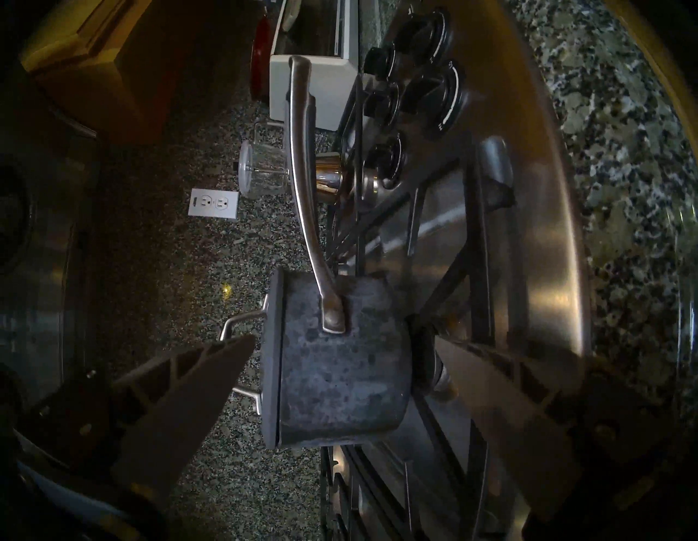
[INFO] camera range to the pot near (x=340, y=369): 17.4 centimetres
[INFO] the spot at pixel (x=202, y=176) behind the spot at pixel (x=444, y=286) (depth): 44.7 centimetres
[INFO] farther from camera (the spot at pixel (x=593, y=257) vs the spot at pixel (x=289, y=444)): the spot at pixel (x=289, y=444)
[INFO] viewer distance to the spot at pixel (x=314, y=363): 17.1 centimetres
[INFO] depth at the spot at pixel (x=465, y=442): 14.4 centimetres
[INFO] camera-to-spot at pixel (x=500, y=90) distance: 13.9 centimetres
